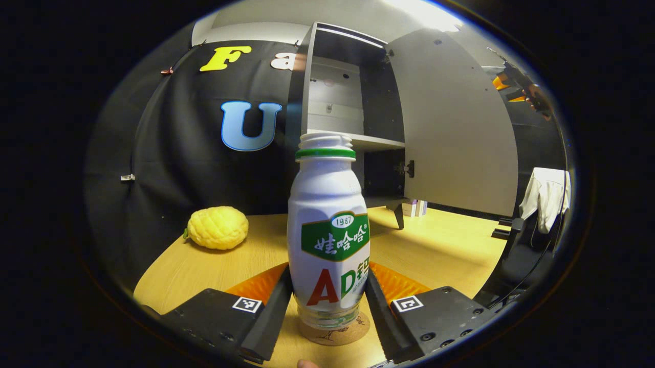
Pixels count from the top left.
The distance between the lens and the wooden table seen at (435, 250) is 34.6 cm.
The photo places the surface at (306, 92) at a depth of 33.8 cm.
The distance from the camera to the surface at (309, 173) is 8.9 cm.
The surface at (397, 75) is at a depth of 44.5 cm.
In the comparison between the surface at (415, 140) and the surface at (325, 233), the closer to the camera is the surface at (325, 233).
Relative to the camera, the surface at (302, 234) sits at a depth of 8.4 cm.
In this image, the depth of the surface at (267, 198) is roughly 75.5 cm.
